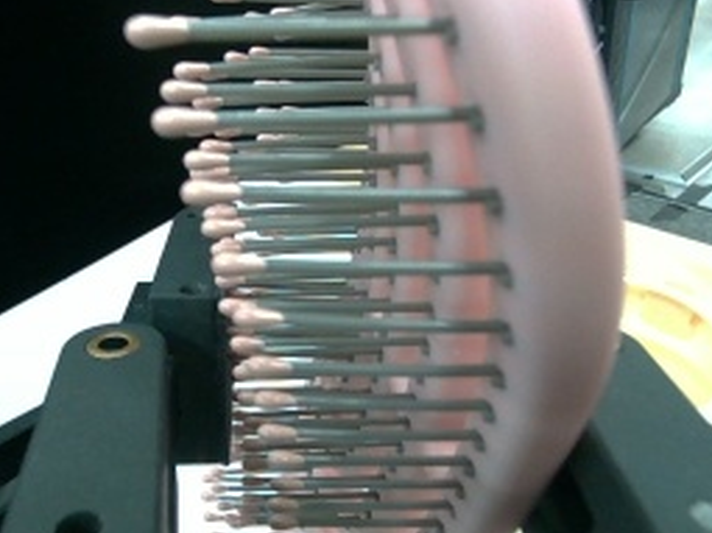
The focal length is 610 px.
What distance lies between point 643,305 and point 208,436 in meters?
0.243

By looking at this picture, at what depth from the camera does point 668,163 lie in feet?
6.091

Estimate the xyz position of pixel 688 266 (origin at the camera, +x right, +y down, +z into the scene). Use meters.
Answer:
(0.228, 0.000, 0.455)

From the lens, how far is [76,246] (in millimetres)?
1123

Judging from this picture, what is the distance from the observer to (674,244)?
0.478m

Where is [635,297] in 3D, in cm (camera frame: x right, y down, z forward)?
(11.9, 1.3, 28.0)

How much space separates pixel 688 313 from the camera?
26.5 cm

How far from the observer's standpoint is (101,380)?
65mm

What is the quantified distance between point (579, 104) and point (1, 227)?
118.6 centimetres

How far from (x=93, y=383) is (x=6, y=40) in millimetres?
1064

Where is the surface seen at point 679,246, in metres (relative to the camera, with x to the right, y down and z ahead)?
(0.232, -0.014, 0.474)

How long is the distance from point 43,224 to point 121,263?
680 mm

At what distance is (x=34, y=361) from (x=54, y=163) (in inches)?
28.56

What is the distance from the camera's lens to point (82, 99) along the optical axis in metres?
1.009

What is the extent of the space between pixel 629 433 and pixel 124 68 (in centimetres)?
111.6

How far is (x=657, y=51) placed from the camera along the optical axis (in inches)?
70.69

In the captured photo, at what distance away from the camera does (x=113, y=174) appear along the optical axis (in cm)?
109.5

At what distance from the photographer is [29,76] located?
94.6 cm
